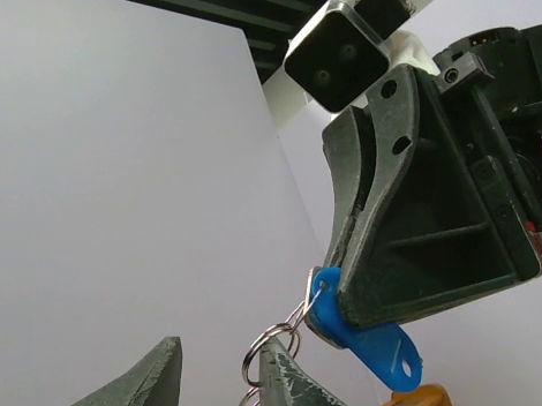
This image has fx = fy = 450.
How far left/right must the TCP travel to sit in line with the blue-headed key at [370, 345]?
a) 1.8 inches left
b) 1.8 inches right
b) 1.8 inches right
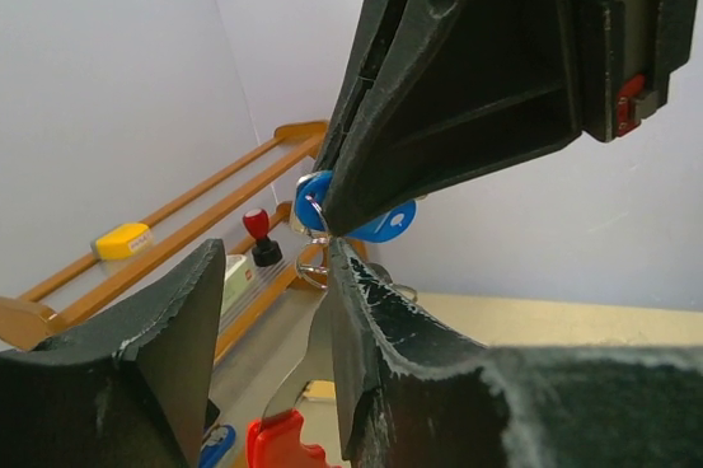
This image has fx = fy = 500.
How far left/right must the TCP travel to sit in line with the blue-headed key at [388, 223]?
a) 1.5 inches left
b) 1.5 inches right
b) 1.5 inches right
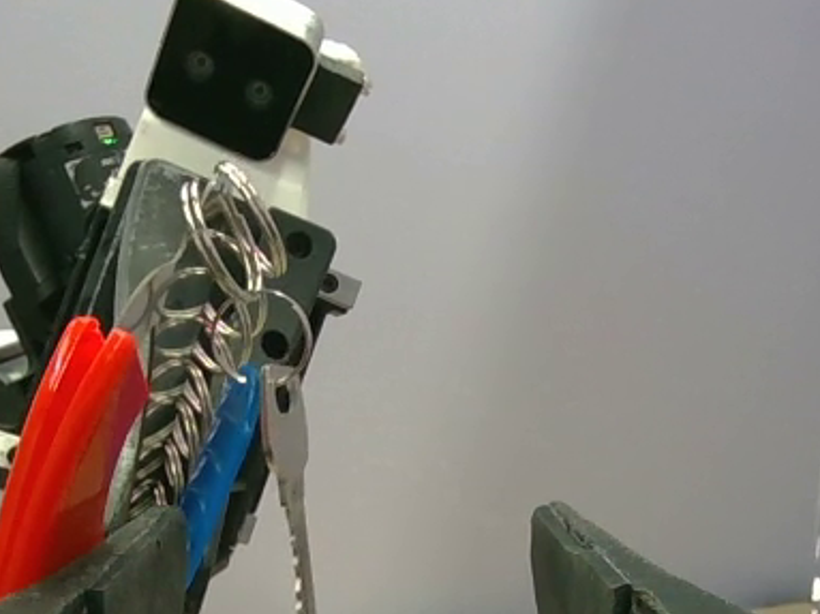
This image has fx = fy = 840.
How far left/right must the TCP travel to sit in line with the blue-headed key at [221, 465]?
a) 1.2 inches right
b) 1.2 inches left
b) 1.2 inches left
